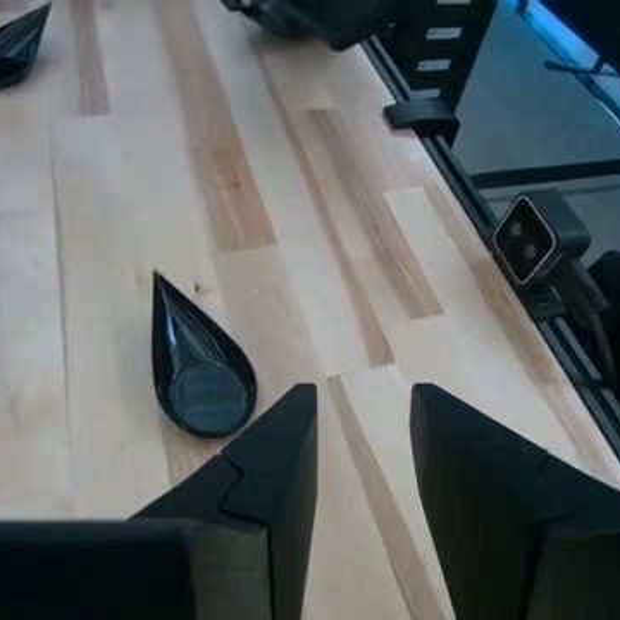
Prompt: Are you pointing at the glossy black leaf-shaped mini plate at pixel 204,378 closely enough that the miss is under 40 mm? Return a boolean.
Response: False

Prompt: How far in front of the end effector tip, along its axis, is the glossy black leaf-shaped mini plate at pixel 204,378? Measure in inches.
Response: 6.4 in.

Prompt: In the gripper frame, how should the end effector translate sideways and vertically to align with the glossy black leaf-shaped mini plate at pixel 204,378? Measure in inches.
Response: 2.7 in left; 2.9 in down.

